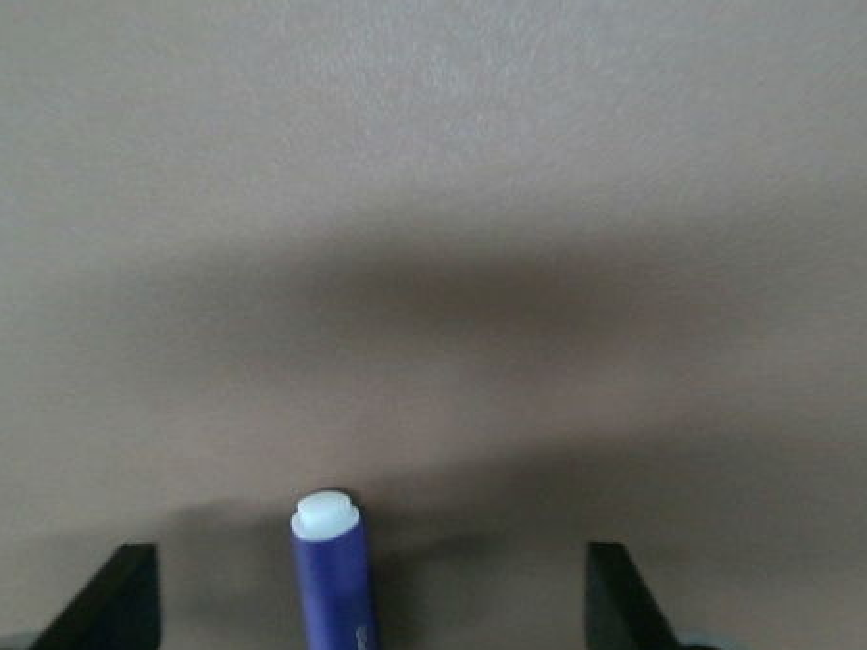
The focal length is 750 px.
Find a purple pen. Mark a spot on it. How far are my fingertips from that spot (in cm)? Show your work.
Where the fingertips would meet: pixel (372, 563), depth: about 16.4 cm
Purple pen: pixel (339, 627), depth: about 15.3 cm
Ahead = object depth - fingertip depth = 15.3 - 16.4 = -1.1 cm
Right of the fingertips: about -0.6 cm
Down from the fingertips: about 0.9 cm
Total distance = sqrt(ahead^2 + right^2 + down^2) = sqrt((-1.1)^2 + (-0.6)^2 + 0.9^2) = 1.5 cm
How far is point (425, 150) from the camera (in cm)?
14.4
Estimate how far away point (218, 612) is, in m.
0.169
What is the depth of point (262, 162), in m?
0.147
